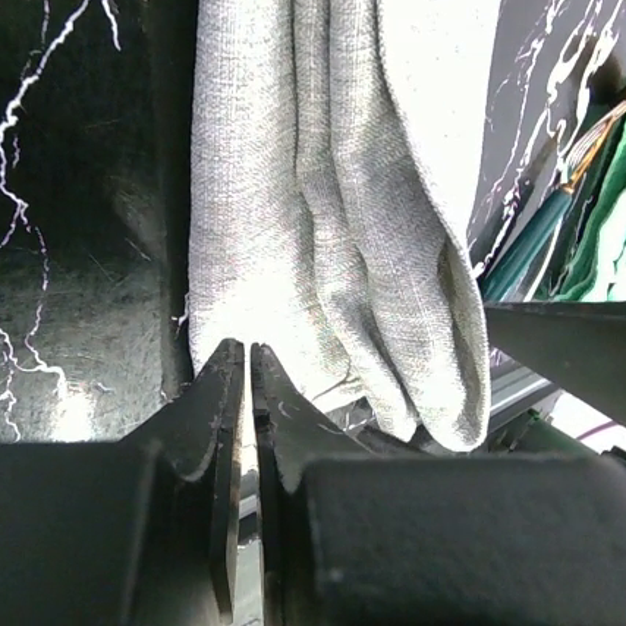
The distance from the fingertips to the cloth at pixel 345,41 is 3.1 in.
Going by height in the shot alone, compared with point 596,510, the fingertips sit higher.
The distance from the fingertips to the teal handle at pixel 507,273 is 8.2 in.
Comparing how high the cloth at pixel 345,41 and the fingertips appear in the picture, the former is higher.
